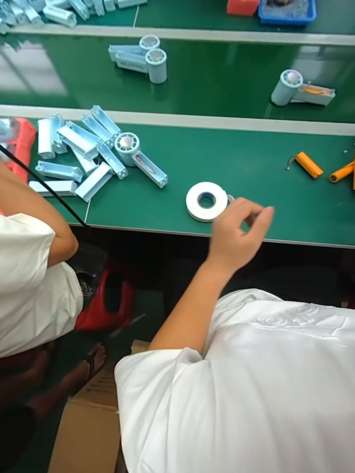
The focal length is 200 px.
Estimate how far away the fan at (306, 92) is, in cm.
53.0
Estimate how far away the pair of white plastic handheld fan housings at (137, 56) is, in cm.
58.8
